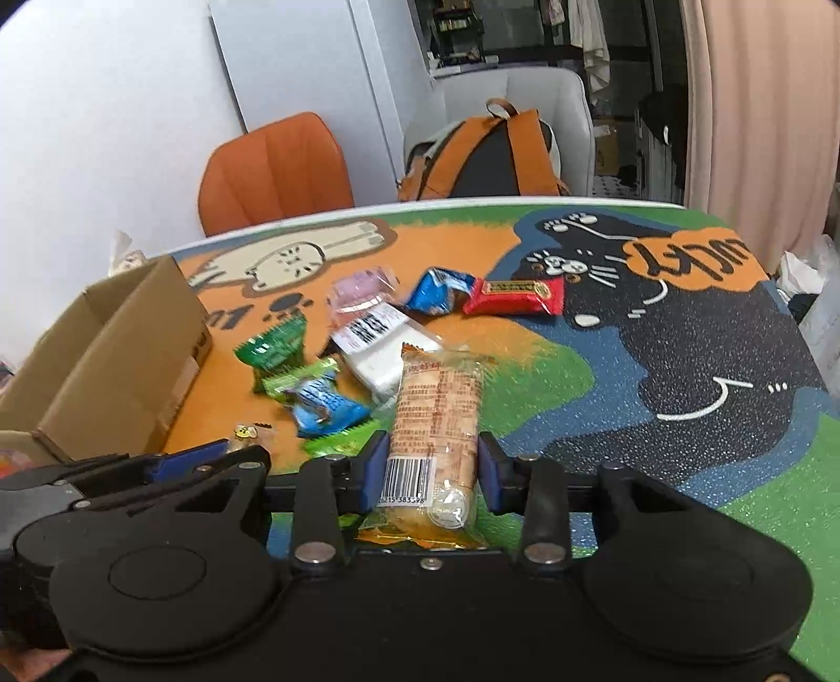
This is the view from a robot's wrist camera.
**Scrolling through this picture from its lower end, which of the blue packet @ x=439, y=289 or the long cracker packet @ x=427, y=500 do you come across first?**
the long cracker packet

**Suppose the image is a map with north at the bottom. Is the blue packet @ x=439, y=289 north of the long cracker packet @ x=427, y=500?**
no

